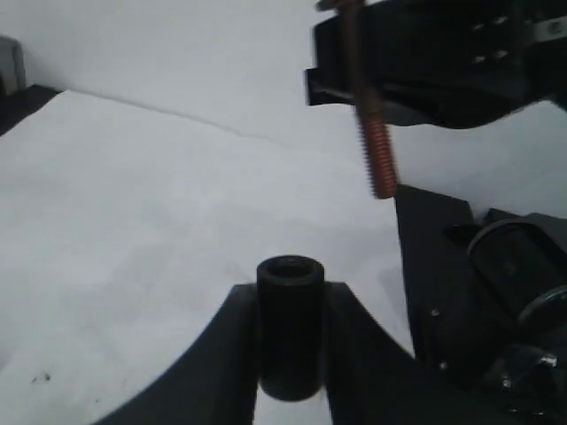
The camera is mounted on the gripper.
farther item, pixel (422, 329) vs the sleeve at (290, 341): pixel (422, 329)
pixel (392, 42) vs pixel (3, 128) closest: pixel (392, 42)
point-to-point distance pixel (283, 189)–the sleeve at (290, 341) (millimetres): 590
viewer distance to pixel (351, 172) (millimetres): 779
